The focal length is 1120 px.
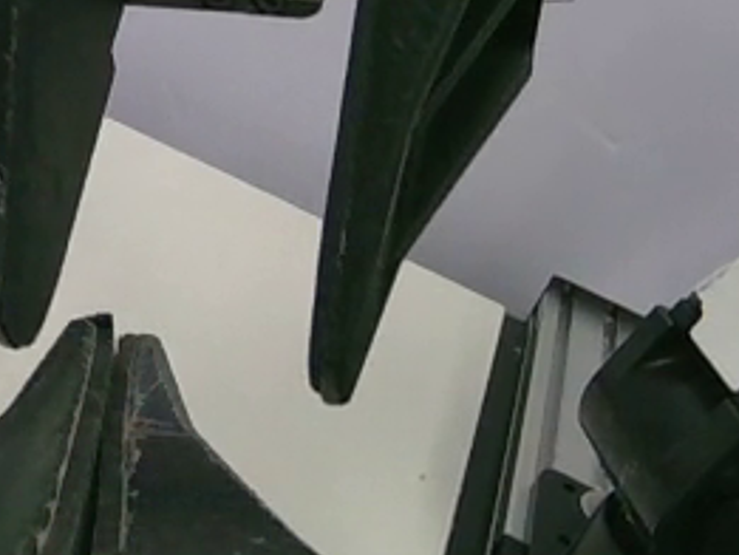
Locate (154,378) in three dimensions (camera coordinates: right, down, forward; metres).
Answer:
(-0.023, 0.011, 0.119)

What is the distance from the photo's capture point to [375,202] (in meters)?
0.153

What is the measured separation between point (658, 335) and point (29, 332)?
305mm

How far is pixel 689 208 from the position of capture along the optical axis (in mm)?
720

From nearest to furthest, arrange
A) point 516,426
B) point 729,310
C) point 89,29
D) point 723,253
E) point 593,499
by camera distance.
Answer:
point 89,29, point 729,310, point 593,499, point 516,426, point 723,253

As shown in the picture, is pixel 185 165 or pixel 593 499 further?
pixel 185 165

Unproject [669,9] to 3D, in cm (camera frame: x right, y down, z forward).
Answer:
(16.8, -15.3, 67.0)

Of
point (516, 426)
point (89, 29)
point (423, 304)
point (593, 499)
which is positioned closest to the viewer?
point (89, 29)

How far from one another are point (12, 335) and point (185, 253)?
1.498 ft

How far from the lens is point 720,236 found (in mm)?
724

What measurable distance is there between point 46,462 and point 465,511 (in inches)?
17.98

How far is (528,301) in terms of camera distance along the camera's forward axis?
76.6 centimetres

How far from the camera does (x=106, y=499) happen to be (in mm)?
87

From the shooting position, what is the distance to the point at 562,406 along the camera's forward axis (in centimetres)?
64.3

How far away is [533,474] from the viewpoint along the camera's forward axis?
580 millimetres

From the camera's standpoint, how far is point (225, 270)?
24.27 inches

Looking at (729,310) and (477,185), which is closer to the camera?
(729,310)

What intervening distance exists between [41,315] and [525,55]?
0.093 m

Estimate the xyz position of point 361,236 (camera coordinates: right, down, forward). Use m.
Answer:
(-0.002, -0.006, 0.154)

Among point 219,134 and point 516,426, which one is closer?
point 516,426

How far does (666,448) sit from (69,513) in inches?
13.88

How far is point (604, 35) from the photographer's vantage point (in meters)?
0.683

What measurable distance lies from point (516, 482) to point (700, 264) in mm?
238
